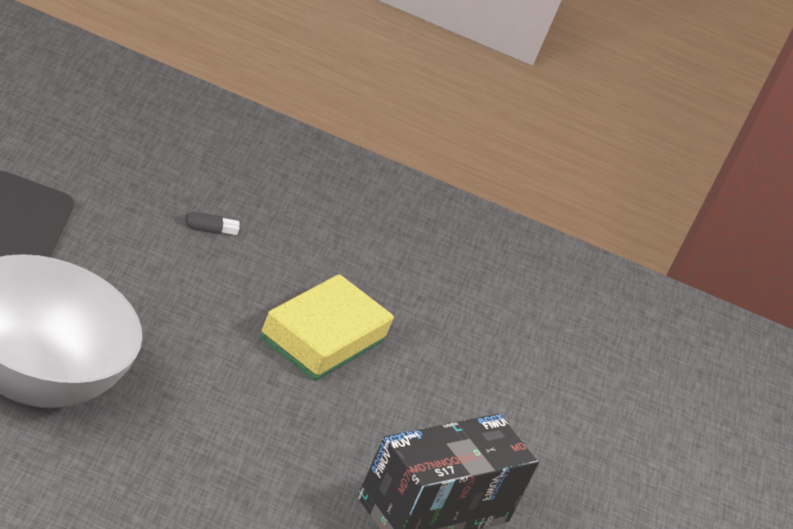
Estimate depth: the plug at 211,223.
2.06 m
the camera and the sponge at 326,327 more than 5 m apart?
no
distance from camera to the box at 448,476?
1.81 m
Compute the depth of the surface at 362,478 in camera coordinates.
1.88 m
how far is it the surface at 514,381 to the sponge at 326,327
0.18 m
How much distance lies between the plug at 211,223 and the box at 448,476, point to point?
0.38 m
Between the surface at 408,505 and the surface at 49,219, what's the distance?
0.42 m
